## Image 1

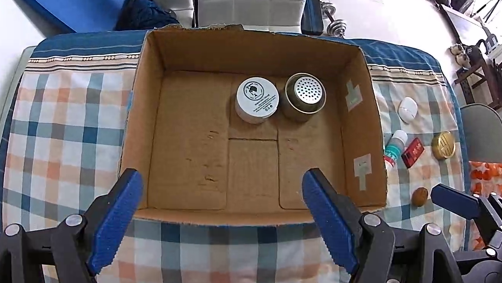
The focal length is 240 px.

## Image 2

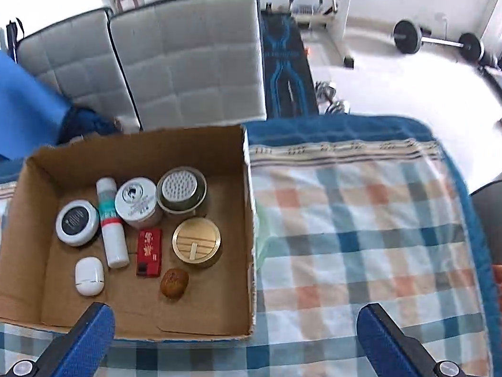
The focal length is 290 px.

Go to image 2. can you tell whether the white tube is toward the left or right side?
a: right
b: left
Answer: b
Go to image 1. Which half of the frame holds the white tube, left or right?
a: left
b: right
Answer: b
